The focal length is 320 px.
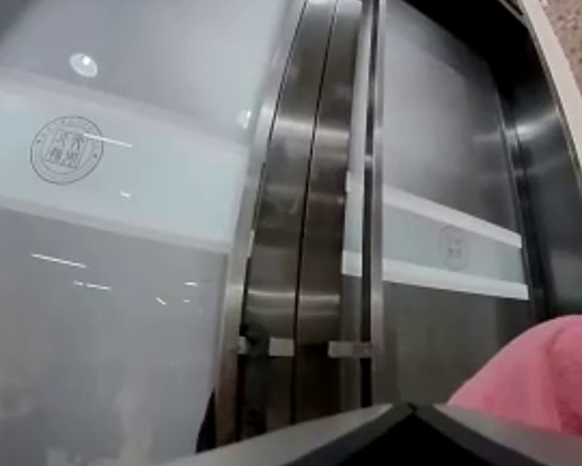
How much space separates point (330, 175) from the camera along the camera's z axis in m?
0.69

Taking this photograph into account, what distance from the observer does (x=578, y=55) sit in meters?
1.29

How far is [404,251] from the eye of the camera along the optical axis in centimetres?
73.0

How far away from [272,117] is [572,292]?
101.8 cm

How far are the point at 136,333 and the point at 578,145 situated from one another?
143.3 cm

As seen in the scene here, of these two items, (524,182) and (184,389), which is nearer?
(184,389)

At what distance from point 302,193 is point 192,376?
38.2cm

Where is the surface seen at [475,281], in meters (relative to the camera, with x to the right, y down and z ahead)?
(0.498, 0.134, 0.783)

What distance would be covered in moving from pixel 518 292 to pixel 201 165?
3.109 ft

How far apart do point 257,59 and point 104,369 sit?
0.67 m

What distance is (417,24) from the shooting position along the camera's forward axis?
1.07 meters

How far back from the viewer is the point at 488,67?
3.923 feet

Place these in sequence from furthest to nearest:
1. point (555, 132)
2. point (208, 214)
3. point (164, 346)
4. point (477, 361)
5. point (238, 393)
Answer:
point (555, 132) > point (477, 361) > point (208, 214) > point (164, 346) > point (238, 393)

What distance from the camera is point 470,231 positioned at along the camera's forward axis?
834 millimetres

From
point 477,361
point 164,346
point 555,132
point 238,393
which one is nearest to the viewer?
point 238,393

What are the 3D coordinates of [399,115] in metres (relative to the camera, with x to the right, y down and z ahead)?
(0.297, -0.344, 0.867)

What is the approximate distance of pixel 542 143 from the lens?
0.96 m

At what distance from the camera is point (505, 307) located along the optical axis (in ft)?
2.61

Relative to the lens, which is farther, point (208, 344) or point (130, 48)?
point (130, 48)

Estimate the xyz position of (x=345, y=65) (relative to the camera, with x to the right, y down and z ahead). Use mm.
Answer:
(126, -445, 807)

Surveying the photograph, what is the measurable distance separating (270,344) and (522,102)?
134.7 cm

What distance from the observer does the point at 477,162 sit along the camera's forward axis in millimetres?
946

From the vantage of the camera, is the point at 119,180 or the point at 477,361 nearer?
the point at 119,180
